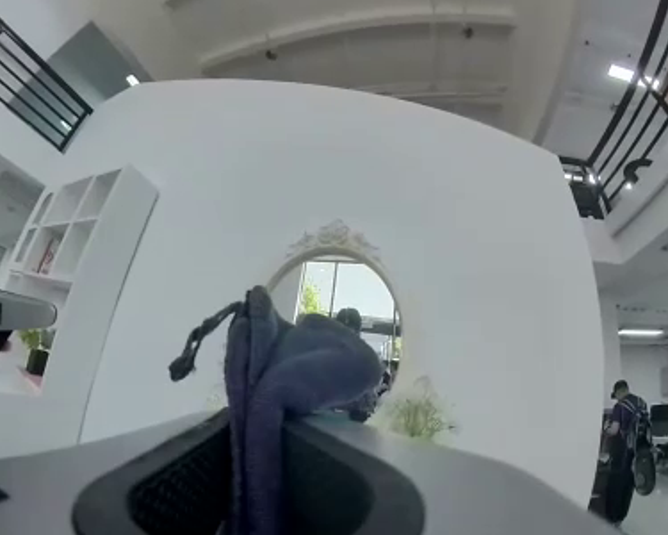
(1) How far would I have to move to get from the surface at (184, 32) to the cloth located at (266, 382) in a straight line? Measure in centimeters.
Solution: 605.8
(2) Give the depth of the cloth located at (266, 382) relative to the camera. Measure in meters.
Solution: 0.092
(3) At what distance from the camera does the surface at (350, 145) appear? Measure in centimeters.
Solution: 112.1
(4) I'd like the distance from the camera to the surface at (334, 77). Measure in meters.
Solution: 4.485
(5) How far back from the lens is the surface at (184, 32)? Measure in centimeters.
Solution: 347.1
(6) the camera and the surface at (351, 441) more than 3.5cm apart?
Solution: Yes.
